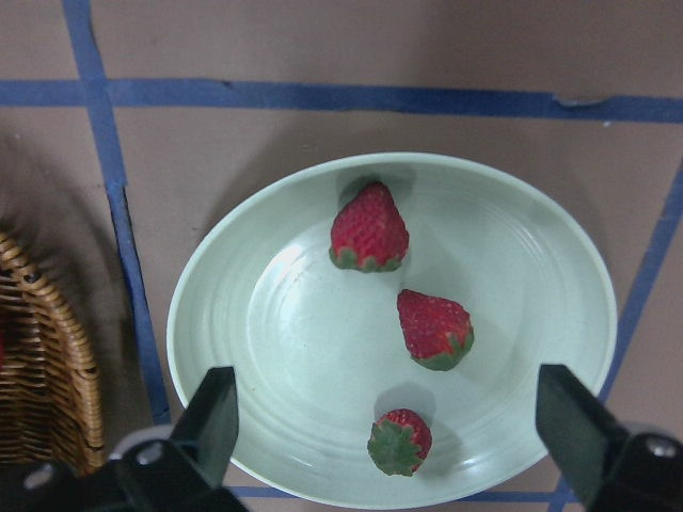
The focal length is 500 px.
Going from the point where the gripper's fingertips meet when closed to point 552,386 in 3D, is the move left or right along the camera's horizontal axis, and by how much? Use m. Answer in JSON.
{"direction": "right", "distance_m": 0.042}

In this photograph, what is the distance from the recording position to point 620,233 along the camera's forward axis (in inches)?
8.64

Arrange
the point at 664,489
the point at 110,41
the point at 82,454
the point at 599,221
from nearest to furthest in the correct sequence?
1. the point at 664,489
2. the point at 110,41
3. the point at 599,221
4. the point at 82,454

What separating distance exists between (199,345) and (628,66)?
0.209 meters

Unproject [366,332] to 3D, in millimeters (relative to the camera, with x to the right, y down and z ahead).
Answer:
(8, 37, 239)

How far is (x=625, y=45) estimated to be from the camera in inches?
7.12

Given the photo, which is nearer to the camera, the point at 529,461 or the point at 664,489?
the point at 664,489

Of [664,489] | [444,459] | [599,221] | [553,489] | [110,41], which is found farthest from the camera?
[553,489]

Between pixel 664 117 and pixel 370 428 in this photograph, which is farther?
pixel 370 428

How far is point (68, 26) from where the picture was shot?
0.582 feet

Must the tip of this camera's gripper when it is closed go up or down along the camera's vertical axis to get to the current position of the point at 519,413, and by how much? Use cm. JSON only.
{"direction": "down", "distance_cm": 4.3}

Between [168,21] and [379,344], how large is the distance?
163 mm

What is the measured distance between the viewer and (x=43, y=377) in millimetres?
248

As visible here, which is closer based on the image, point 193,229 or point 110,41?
point 110,41

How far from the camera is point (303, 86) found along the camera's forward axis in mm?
188

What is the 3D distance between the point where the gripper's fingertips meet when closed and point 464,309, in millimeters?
71

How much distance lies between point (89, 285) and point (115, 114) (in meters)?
0.084

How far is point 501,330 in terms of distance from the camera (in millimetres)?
238

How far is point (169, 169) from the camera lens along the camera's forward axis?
0.204 meters

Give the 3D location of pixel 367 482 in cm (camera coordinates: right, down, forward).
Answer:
(1.0, 12.5, 27.4)

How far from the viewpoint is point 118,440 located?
284mm

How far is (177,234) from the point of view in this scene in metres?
0.219

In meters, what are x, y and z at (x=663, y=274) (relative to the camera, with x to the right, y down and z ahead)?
(0.145, 0.009, 0.231)

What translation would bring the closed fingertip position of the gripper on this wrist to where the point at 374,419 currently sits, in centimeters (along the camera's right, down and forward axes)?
(0.1, 4.9, 10.6)

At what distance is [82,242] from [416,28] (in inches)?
6.55

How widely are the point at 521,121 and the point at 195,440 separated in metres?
0.161

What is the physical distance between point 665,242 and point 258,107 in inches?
7.31
